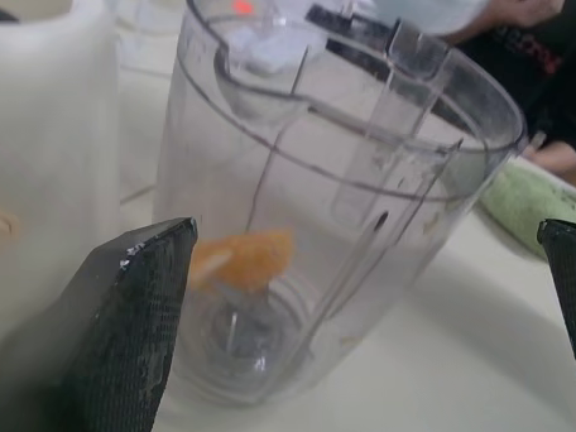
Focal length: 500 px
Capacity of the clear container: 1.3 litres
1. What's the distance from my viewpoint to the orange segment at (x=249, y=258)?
0.168 m.
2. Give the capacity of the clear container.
1.3 litres
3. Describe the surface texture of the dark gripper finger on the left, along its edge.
Ridged, with fine grooves
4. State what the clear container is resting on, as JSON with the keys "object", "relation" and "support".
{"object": "clear container", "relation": "on", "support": "white surface"}
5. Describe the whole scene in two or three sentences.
A clear plastic container with an orange piece inside stands on a white surface, with dark gripper fingers at the left and right edges. A white object is on the left and a green one is on the right. Part of a hand and some dark material can be seen in the blurry background.
